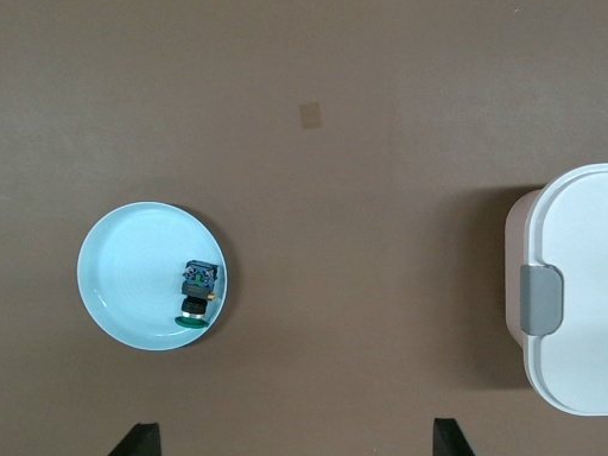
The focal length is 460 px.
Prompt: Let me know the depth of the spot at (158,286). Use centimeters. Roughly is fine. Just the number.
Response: 59

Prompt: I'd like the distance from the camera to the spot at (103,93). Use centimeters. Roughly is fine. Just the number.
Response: 58

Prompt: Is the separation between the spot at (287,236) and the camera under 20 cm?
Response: nope

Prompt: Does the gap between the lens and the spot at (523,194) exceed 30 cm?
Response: yep

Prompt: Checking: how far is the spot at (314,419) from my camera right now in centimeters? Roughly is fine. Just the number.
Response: 59

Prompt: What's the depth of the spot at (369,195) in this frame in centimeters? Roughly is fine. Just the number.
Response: 56

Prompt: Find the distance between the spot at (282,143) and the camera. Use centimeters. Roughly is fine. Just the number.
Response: 56

